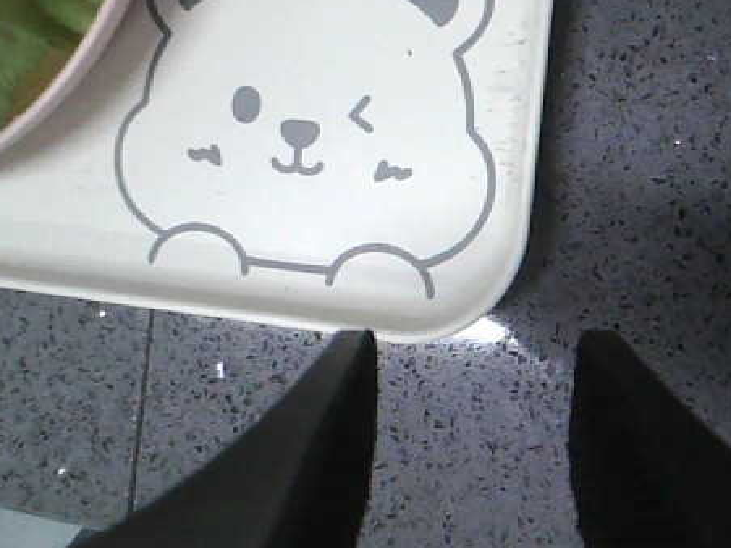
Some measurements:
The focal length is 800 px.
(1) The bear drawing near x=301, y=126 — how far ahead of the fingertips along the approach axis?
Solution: 11.7 cm
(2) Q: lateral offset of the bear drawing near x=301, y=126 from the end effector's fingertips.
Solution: Left 4.9 cm
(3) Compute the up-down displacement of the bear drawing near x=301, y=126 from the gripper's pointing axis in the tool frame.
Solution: Up 0.6 cm
